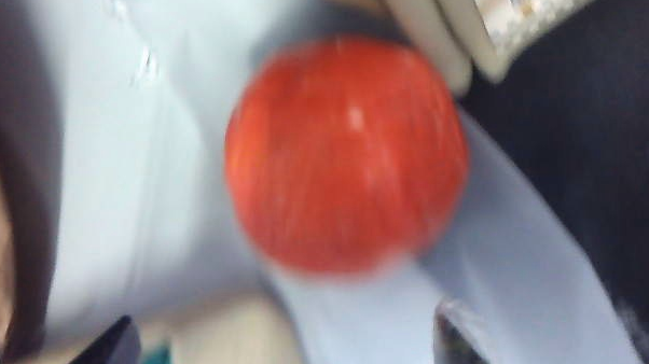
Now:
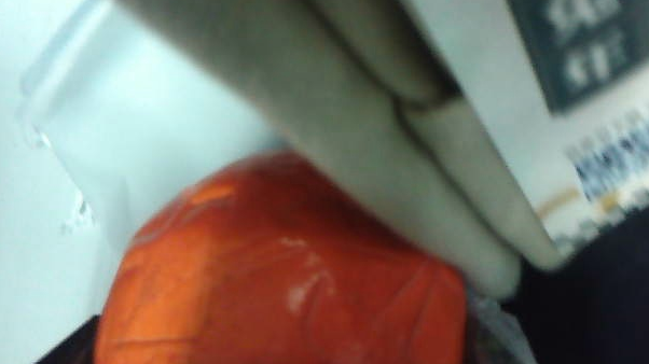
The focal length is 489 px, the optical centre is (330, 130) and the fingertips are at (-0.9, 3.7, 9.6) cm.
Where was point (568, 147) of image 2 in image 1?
out of view
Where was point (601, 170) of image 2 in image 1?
out of view
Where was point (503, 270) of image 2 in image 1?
[459, 65]
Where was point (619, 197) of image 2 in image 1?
[533, 4]
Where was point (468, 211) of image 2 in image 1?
[434, 4]
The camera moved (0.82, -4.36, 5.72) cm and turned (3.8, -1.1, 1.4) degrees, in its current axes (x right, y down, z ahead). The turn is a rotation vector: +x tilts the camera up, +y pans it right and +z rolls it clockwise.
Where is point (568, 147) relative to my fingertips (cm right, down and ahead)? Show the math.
Same point in image 1: out of view, so can't triangulate
Depth ≈ 7.9 cm
Right of the camera = (x - centre x) · depth / focal length = (568 - 330) · 7.9 / 489 = 3.8 cm
Down from the camera = (y - centre y) · depth / focal length = (147 - 130) · 7.9 / 489 = 0.3 cm
Offset = (right, down, depth) - fingertips = (3.8, 0.3, 7.9) - (-0.9, 3.7, 9.6) = (4.7, -3.4, -1.7) cm
Would the fingertips close on that exact spot? no
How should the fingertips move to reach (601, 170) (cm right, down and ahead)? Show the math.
Same point in image 1: out of view, so can't triangulate
Depth ≈ 8.8 cm
Right of the camera = (x - centre x) · depth / focal length = (601 - 330) · 8.8 / 489 = 4.9 cm
Down from the camera = (y - centre y) · depth / focal length = (170 - 130) · 8.8 / 489 = 0.7 cm
Offset = (right, down, depth) - fingertips = (4.9, 0.7, 8.8) - (-0.9, 3.7, 9.6) = (5.8, -3.0, -0.8) cm
Would the fingertips close on that exact spot? no
